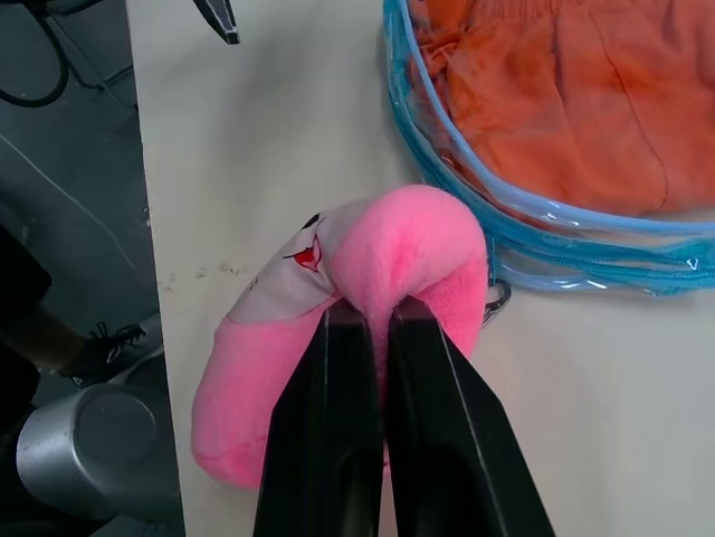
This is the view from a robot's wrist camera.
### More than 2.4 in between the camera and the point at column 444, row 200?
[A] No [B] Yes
[B] Yes

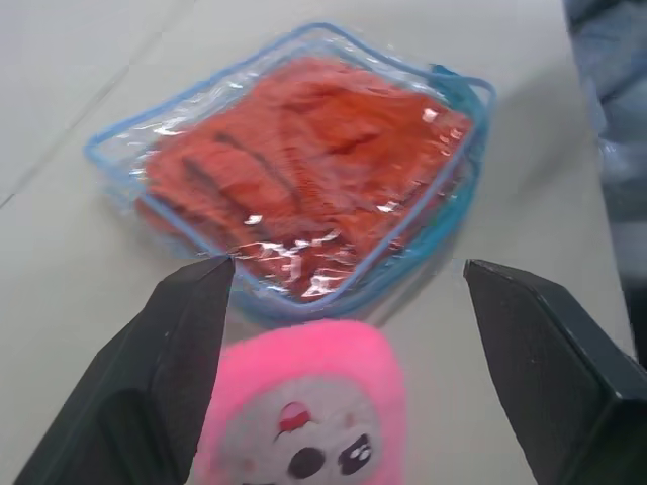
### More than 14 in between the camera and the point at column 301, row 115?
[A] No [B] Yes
[A] No

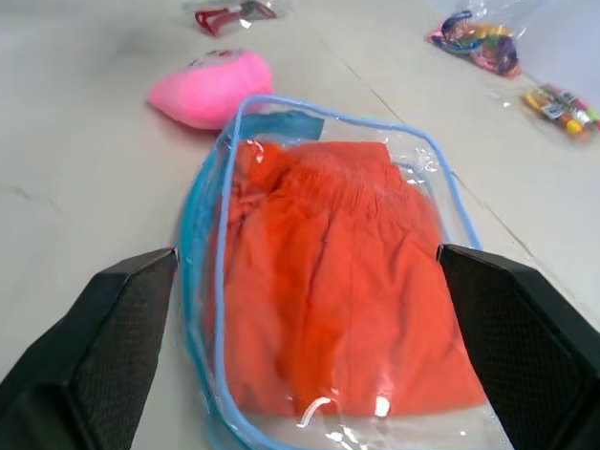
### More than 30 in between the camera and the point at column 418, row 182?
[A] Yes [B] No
[B] No

